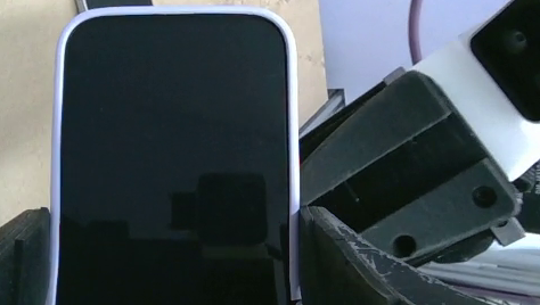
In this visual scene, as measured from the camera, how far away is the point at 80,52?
140mm

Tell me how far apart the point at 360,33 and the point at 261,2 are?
233mm

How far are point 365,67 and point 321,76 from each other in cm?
7.1

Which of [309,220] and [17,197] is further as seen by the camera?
[17,197]

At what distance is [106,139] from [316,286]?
0.07m

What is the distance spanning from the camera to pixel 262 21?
5.98 inches

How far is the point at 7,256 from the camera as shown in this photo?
0.10m

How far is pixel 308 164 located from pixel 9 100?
0.18 meters

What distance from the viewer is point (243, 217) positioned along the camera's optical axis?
0.15 metres

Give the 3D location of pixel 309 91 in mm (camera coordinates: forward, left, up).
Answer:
(683, -51, 84)

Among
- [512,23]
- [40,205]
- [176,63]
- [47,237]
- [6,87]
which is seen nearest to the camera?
[47,237]

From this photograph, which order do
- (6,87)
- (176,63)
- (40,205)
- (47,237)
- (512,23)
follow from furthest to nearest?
(40,205) → (6,87) → (512,23) → (176,63) → (47,237)

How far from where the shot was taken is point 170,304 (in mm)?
143

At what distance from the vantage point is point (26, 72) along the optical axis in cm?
27.0

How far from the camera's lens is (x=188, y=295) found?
0.14 meters

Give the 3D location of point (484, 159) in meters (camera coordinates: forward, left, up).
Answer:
(0.183, -0.075, -0.002)

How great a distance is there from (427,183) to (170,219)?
95 millimetres

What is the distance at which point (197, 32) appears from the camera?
14.7 cm

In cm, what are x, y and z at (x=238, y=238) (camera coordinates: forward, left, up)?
(14.8, 1.0, -2.6)

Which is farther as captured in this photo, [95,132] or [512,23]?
[512,23]

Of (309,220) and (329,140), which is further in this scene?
(329,140)

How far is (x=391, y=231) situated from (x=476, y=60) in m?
0.08

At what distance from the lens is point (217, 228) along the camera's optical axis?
147mm
